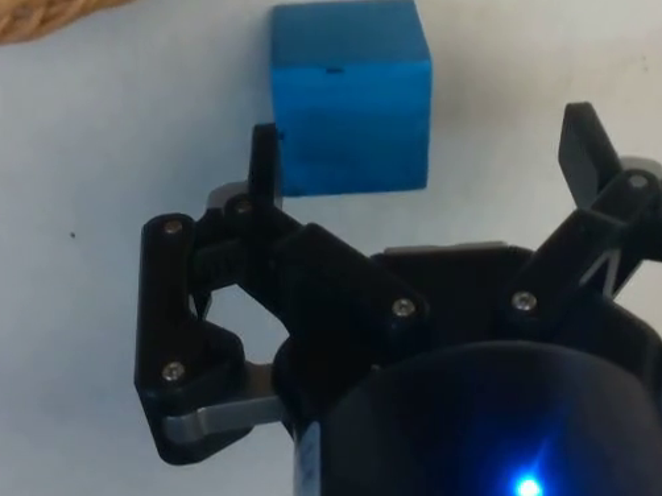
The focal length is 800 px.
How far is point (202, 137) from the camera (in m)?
0.318
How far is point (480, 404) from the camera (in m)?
0.112
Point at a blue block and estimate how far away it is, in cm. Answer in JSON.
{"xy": [352, 71], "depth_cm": 24.4}
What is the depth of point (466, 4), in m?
0.284
